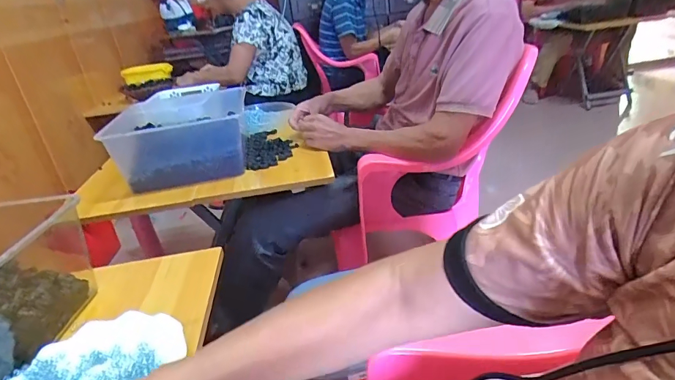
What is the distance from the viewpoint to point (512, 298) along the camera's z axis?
0.290 meters

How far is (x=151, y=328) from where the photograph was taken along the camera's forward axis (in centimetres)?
49.6

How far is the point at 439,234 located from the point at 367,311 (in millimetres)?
785

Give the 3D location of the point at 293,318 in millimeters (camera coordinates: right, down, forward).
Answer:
(-35, 102, 330)

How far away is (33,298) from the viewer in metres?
0.547

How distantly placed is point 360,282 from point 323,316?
0.042 metres

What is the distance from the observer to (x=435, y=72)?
0.935 meters

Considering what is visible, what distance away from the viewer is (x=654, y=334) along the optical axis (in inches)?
8.70

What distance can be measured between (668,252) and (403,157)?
2.356 feet

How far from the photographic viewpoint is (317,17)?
205.1 cm

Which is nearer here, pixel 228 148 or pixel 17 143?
pixel 228 148

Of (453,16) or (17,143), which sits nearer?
(453,16)

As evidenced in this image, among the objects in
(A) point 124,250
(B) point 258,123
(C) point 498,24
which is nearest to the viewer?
(C) point 498,24

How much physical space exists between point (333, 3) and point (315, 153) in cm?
121.9

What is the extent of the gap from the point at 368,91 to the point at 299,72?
2.189ft

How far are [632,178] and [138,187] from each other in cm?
93.2

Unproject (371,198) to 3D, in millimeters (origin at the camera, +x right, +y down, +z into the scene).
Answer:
(82, 21, 1001)

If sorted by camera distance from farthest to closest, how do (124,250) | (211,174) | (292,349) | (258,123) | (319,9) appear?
(319,9), (124,250), (258,123), (211,174), (292,349)

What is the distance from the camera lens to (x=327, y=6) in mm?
2003

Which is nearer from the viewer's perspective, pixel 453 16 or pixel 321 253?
pixel 453 16

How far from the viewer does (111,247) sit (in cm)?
169.6

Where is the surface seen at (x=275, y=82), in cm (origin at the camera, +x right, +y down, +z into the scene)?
(-25.7, -44.8, 172.9)

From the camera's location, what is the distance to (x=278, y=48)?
1668mm
